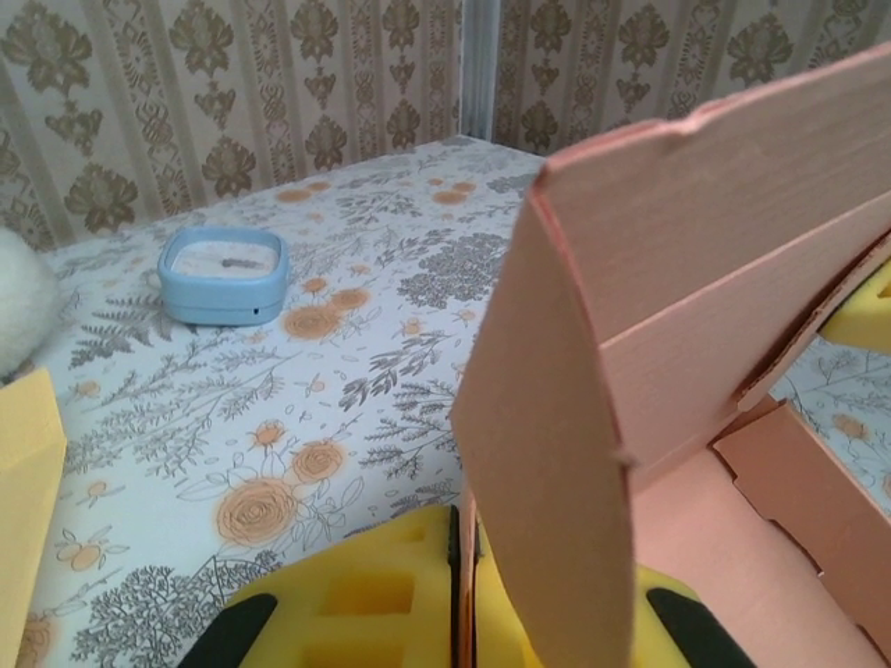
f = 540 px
Question: Quick check: the alarm clock wider than 5 centimetres? Return a boolean.
Answer: True

